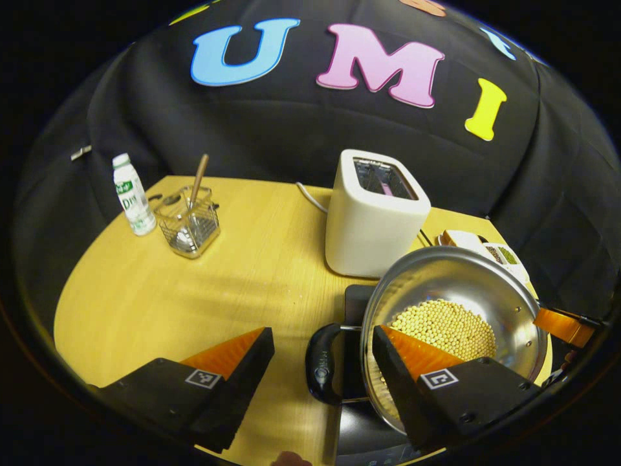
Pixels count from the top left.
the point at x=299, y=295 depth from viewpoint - 30.8 centimeters
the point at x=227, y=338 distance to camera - 23.3 centimeters
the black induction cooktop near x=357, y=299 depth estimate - 26.1 centimeters
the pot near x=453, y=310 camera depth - 22.4 centimeters
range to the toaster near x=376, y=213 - 24.4 centimeters
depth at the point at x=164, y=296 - 26.2 centimeters
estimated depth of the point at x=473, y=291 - 22.9 centimeters
